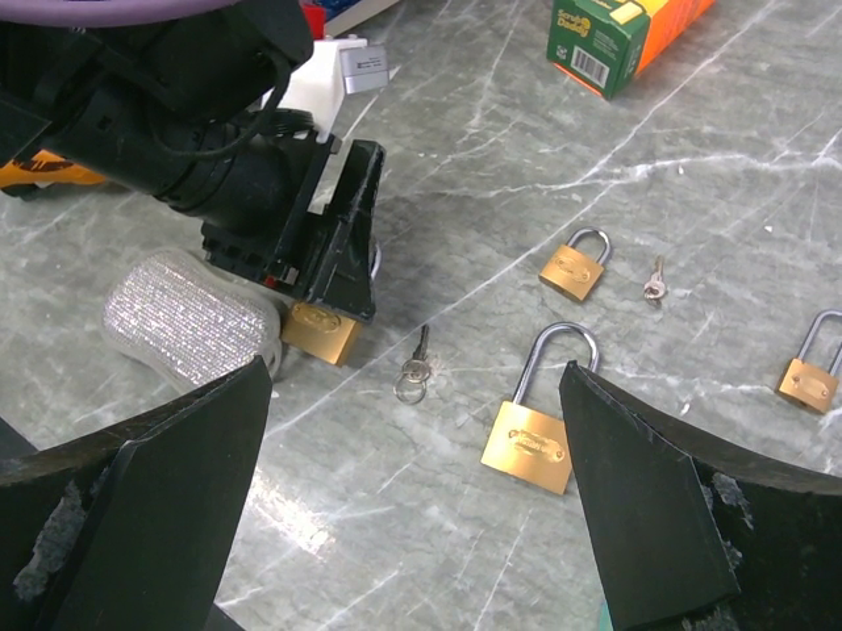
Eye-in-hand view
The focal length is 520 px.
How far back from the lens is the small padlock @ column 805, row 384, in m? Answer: ~0.33 m.
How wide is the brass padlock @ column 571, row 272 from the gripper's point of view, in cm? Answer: ~3 cm.
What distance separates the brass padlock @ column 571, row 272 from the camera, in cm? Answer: ~38 cm.
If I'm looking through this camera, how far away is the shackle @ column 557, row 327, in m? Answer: ~0.37 m.
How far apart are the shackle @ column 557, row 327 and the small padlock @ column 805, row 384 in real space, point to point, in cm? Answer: ~16 cm.
